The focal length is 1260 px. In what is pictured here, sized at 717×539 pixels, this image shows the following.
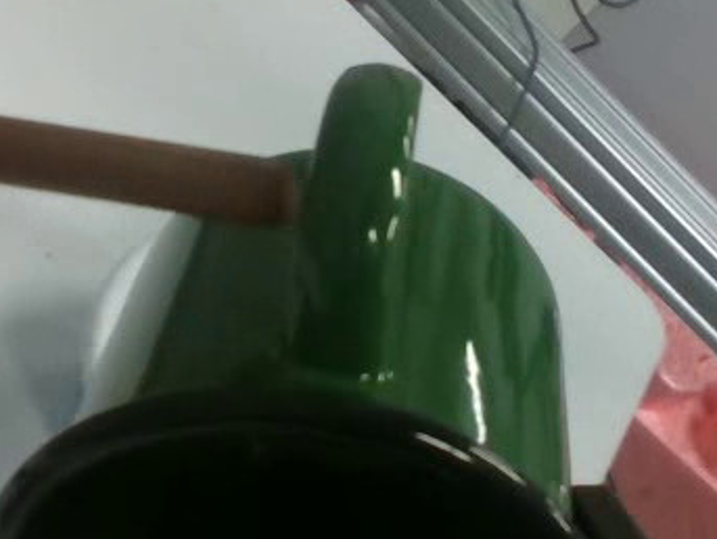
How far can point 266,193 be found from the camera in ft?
0.558

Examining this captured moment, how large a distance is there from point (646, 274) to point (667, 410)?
226 mm

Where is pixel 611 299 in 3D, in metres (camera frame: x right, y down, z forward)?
(0.146, 0.018, 0.728)

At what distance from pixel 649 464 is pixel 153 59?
2.228 ft

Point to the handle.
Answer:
[360,166]

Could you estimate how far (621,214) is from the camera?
921 millimetres

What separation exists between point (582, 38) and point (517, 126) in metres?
0.184

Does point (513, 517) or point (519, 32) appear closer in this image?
point (513, 517)

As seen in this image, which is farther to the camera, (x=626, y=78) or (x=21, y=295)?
(x=626, y=78)

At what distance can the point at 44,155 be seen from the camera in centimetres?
17.0

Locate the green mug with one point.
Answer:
[381, 356]

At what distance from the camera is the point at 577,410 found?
0.661 meters

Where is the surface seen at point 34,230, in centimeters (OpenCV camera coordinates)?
(-13.5, -1.6, 53.0)

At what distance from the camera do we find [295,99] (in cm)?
66.9

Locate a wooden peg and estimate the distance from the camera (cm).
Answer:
(44, 157), 17.0 cm

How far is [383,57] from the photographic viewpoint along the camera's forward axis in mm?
729

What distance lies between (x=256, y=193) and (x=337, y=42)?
556 millimetres

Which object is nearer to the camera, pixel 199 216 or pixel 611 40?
pixel 199 216

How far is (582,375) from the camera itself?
2.226 ft

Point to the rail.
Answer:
(695, 209)

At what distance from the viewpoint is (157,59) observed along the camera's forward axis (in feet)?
2.054
